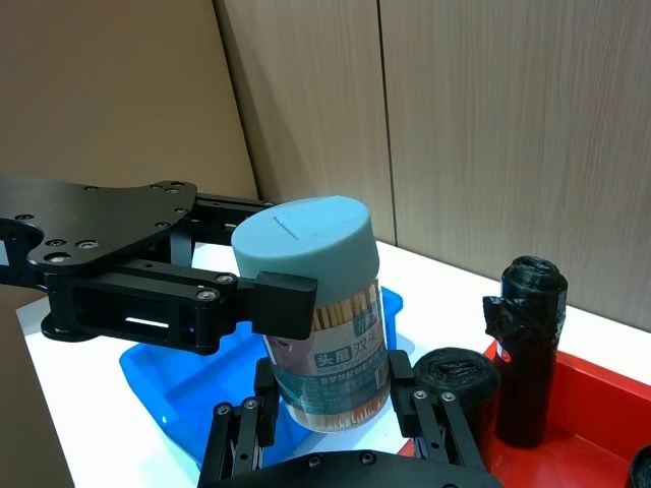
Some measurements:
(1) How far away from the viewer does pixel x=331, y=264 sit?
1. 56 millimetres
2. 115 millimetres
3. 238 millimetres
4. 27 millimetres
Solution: 2
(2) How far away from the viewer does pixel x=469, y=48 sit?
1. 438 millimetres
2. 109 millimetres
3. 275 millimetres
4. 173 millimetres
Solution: 1
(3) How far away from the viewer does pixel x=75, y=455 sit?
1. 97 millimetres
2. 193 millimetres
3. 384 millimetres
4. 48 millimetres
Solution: 3
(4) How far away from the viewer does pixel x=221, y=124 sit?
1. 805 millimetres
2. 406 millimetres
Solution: 1
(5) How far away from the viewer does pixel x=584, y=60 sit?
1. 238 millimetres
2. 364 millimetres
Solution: 2
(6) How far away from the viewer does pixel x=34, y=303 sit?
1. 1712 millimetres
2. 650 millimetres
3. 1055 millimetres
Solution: 2
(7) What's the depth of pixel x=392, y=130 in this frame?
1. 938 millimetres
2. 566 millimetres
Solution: 2
